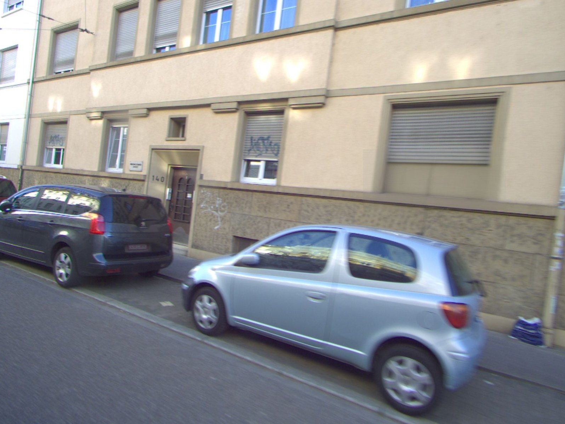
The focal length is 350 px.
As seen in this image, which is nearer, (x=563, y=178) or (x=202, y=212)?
(x=563, y=178)

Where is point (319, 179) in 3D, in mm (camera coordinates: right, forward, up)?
(787, 7569, 678)

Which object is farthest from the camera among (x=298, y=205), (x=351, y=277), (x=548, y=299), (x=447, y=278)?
(x=298, y=205)

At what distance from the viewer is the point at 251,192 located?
27.5 ft

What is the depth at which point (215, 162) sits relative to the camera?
909cm

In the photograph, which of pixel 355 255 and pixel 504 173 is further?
pixel 504 173

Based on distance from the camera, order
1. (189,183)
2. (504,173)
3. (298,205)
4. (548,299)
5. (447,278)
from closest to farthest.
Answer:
1. (447,278)
2. (548,299)
3. (504,173)
4. (298,205)
5. (189,183)

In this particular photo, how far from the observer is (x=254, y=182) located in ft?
28.5

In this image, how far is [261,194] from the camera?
8.25 metres

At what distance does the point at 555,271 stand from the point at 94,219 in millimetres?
7056

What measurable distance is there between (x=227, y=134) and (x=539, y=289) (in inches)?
280

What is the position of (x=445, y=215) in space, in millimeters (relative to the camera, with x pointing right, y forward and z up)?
(2891, 6205, -58)

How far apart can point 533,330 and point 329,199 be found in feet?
13.2

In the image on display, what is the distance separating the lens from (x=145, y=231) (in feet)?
19.3

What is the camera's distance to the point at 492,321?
5.74m

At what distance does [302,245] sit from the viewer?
4.53 metres

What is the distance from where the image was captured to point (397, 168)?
7.22m

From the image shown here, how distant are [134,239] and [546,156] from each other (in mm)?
6745

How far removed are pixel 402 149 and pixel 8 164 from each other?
16.5m

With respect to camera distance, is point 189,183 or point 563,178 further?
point 189,183

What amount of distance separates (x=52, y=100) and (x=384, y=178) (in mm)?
13223

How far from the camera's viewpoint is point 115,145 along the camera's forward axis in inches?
470

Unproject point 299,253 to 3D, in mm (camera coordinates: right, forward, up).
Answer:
(244, 4990, -573)
